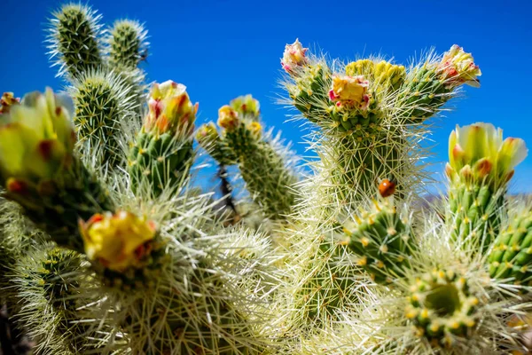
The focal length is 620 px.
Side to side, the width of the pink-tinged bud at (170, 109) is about 0.03 meters.
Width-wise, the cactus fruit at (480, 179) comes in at 0.03 meters.
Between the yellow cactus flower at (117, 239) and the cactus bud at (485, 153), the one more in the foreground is the yellow cactus flower.
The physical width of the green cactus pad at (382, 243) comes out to 0.03 meters.
